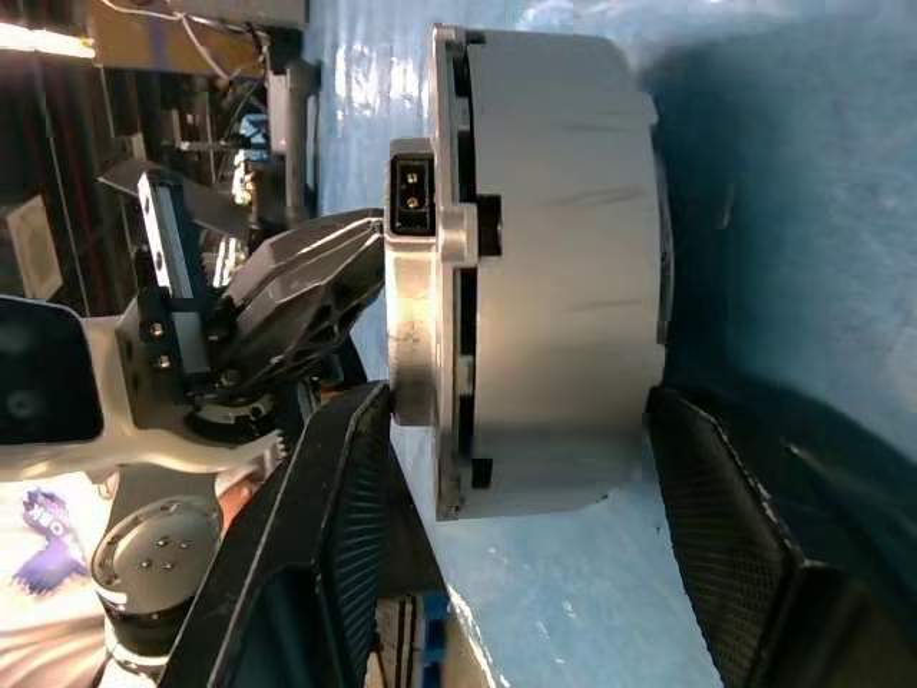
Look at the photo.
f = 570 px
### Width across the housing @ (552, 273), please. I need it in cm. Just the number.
4.4

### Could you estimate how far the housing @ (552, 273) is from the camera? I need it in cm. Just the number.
8.2

